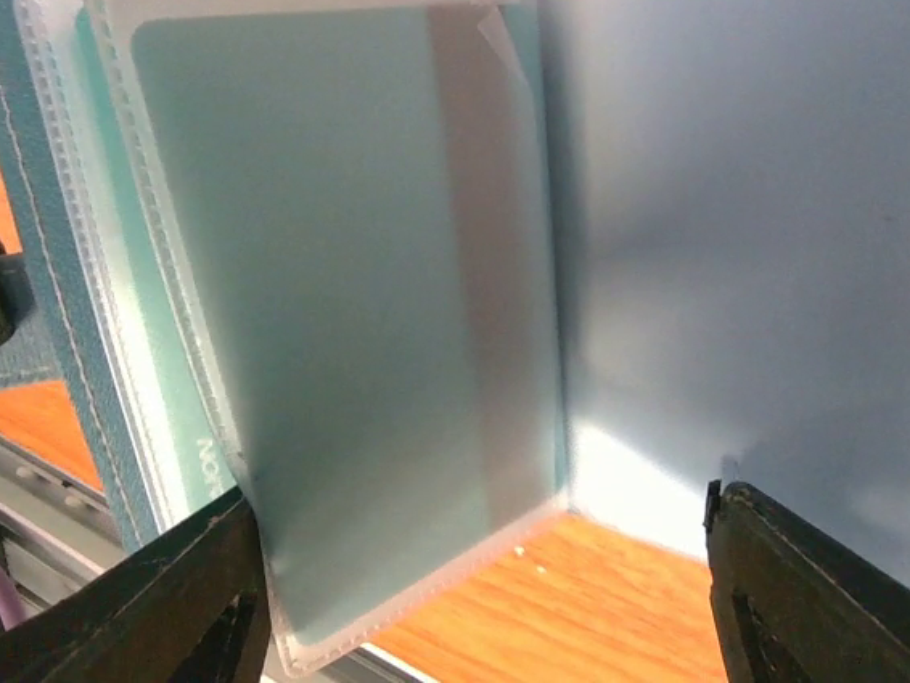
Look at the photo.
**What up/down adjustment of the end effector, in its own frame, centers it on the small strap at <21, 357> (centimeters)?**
up by 2.1 cm

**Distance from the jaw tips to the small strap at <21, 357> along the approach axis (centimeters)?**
around 1.1 cm

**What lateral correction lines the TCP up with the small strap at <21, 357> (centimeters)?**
left by 7.3 cm

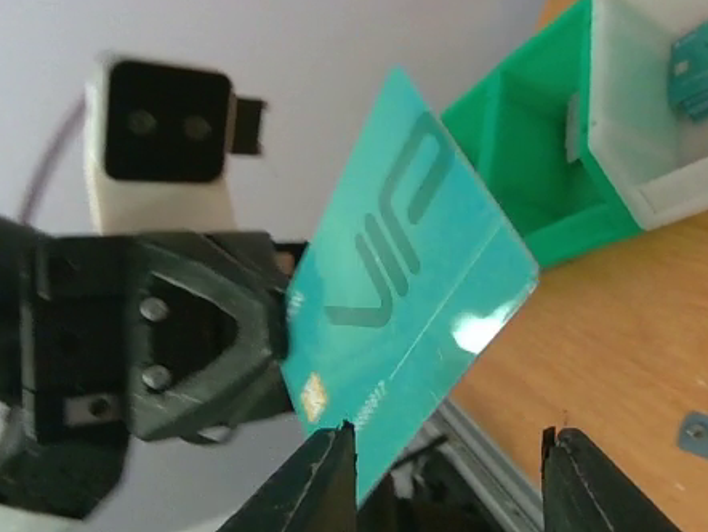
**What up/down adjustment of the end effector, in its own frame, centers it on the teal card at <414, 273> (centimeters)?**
up by 1.7 cm

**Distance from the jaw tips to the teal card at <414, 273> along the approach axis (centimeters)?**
around 2.7 cm

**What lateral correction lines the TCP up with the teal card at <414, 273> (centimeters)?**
left by 0.6 cm

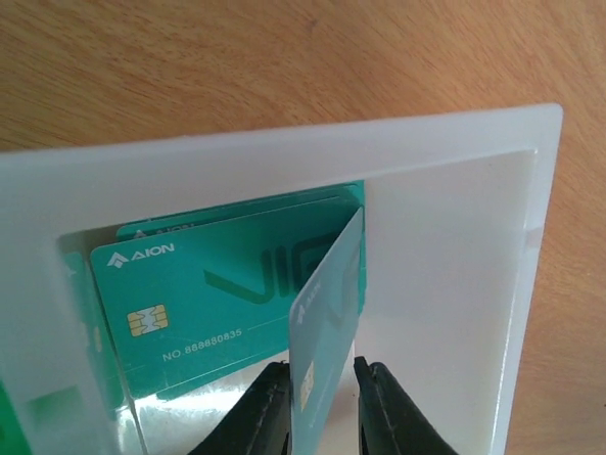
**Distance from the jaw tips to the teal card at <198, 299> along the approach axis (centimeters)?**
around 3.9 cm

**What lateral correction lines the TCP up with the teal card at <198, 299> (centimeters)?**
left by 4.2 cm

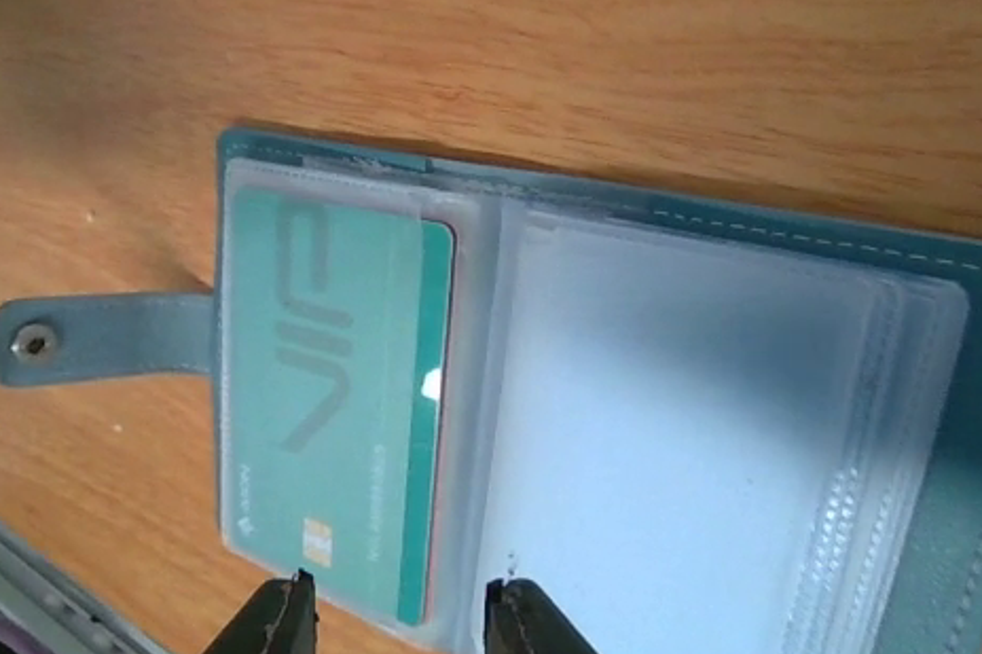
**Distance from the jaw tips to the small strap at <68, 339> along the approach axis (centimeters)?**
around 9.9 cm

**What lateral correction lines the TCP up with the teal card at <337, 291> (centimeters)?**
left by 1.3 cm

